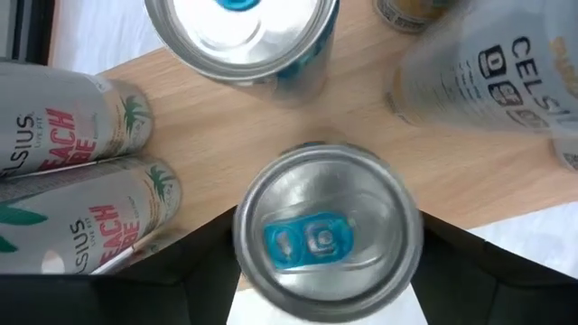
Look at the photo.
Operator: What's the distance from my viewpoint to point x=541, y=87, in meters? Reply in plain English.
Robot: The camera sees point x=541, y=87 at a depth of 0.065m.
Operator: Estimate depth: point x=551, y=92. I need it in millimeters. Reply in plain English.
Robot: Measured from the camera, point x=551, y=92 is 63mm away.
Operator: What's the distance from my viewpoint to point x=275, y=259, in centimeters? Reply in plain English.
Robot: Relative to the camera, point x=275, y=259 sits at a depth of 8.1cm.
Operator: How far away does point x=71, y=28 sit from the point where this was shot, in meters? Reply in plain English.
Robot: The distance between the lens and point x=71, y=28 is 0.262m.
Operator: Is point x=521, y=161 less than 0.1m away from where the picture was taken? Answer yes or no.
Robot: No
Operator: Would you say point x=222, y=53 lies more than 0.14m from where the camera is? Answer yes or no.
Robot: No
